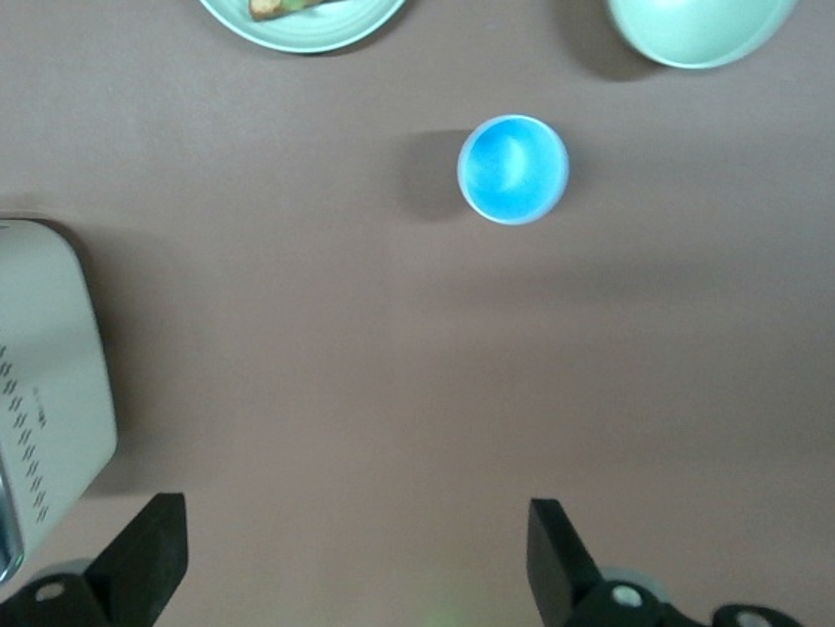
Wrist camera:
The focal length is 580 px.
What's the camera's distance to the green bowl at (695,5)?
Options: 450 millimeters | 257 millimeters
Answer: 450 millimeters
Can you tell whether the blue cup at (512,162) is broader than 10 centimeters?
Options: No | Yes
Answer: No
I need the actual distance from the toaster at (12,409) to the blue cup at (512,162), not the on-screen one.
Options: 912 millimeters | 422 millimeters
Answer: 422 millimeters
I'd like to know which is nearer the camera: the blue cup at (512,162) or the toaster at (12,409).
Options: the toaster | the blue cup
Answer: the toaster
